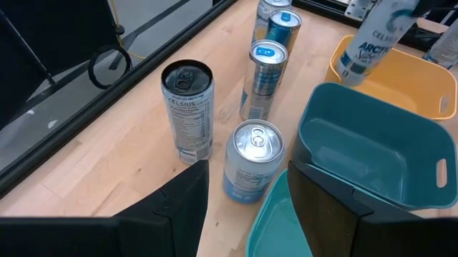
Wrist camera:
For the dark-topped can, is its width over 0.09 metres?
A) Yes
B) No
B
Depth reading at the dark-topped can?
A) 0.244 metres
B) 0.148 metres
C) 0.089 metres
A
